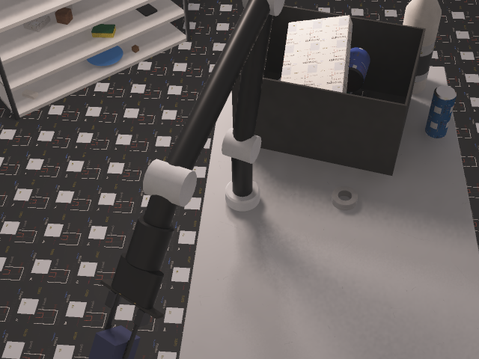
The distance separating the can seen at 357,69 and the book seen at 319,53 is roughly 10 centimetres.
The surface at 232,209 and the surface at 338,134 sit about 30 centimetres from each other.
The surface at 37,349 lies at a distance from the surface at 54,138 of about 98 centimetres.
